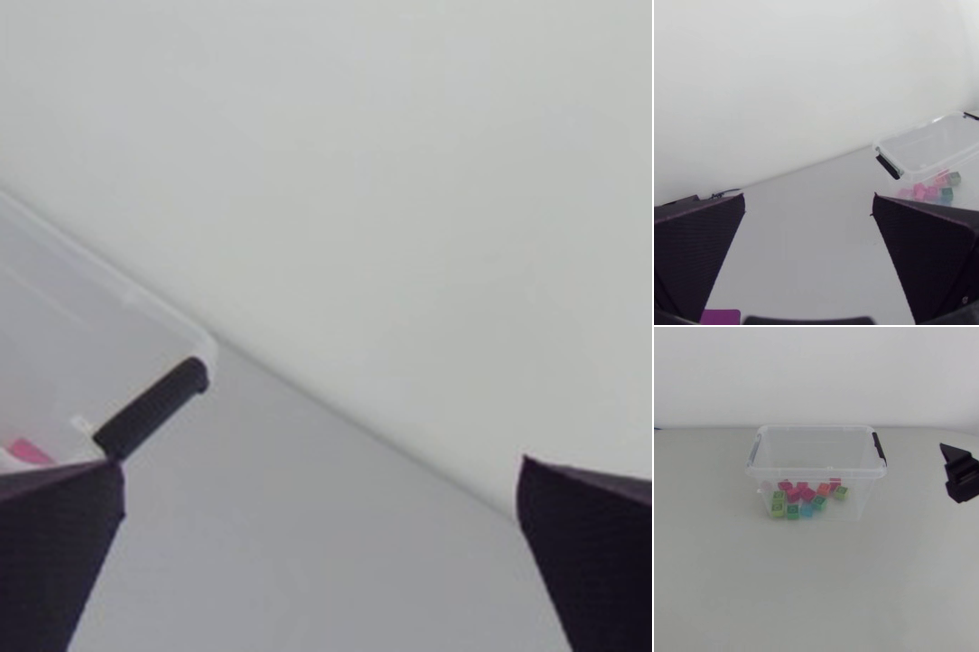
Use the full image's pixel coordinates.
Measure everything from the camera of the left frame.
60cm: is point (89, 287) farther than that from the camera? No.
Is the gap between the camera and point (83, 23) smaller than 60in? Yes.
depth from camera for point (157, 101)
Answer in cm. Somewhere near 69.8cm.
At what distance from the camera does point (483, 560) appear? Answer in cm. It's roughly 64.4cm from the lens.
